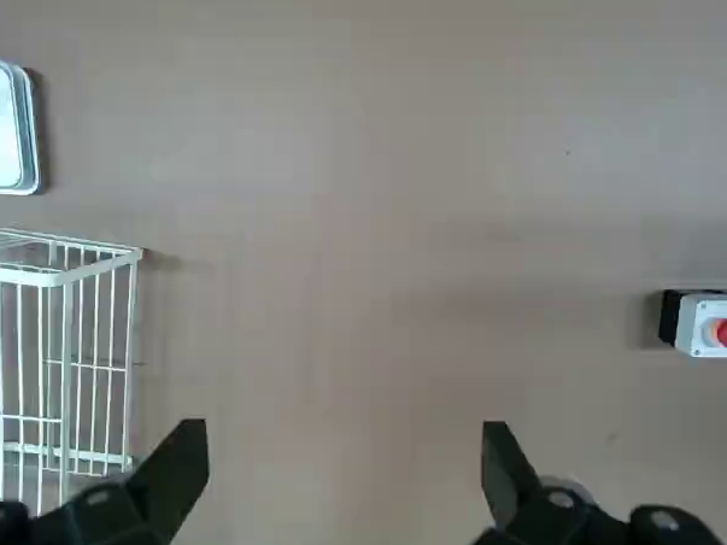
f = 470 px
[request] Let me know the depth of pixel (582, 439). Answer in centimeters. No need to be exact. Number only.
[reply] 64
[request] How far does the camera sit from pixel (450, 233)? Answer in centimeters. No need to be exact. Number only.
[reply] 59
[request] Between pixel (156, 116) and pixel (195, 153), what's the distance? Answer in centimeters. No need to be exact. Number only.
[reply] 6
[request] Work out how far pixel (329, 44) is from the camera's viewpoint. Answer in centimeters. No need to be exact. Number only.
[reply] 55
